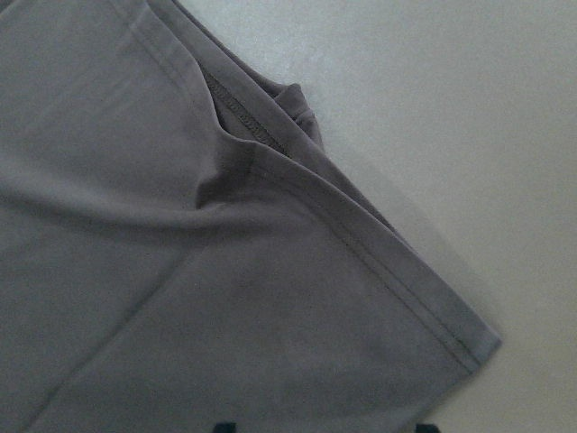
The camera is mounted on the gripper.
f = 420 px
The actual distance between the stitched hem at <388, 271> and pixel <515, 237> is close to 0.061 m.
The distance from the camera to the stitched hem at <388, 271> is 0.205 m.
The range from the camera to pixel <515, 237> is 0.197 m.
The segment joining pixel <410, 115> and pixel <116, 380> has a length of 0.210 m.
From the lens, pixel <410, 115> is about 0.223 m away.
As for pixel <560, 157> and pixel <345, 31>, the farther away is pixel <345, 31>.
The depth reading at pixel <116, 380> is 0.220 m.
